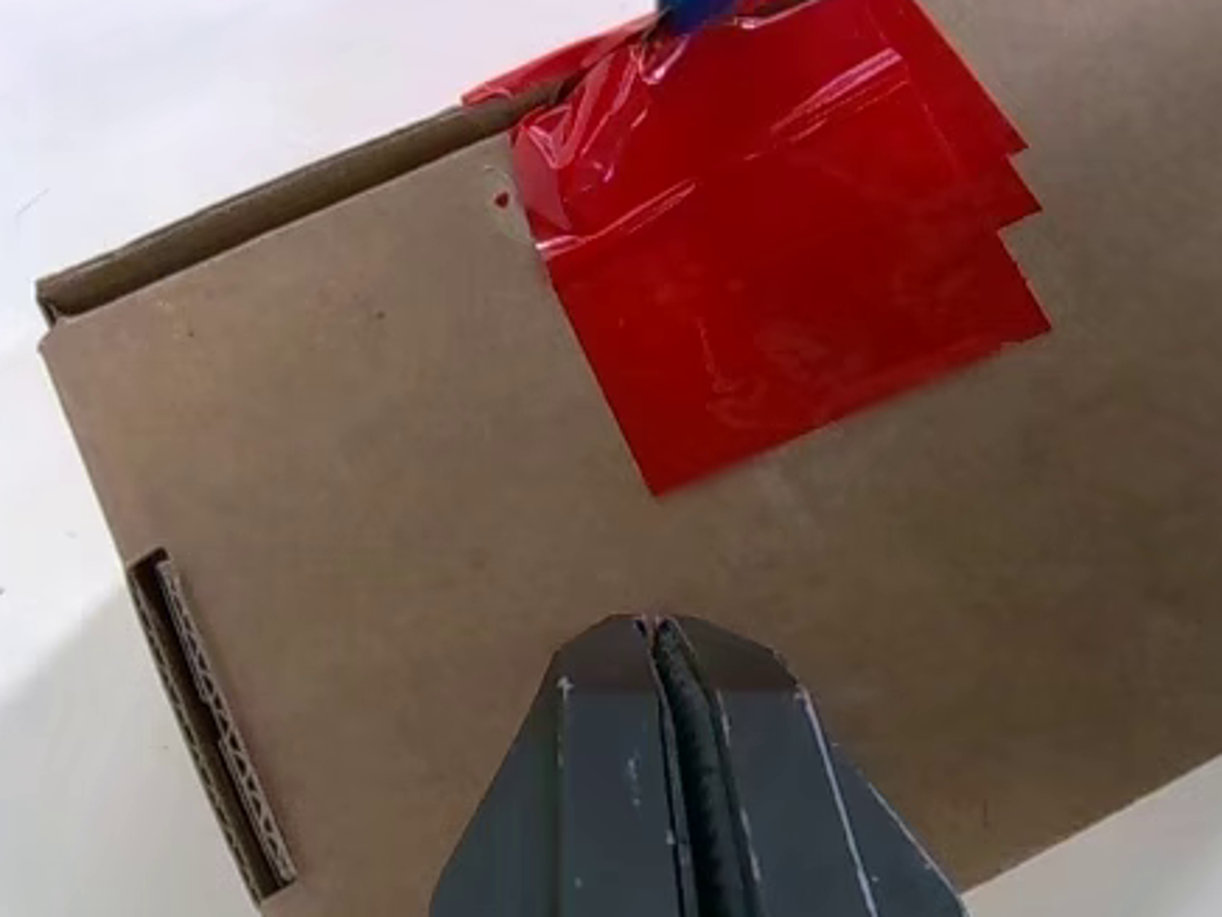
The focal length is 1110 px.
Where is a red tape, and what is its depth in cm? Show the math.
Pixel: (772, 197)
Edge pixels: (559, 295), (997, 108)
Span in pixels = √((997 − 559)² + (295 − 108)²) = 476 px
Physical span ≈ 5.0 cm
Depth = focal length × physical span / span in pixels = 1110 × 5.0 / 476 = 11.7 cm
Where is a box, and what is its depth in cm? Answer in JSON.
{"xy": [1069, 567], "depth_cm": 10.3}
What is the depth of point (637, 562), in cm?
10.5
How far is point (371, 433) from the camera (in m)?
0.11
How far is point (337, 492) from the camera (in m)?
0.11
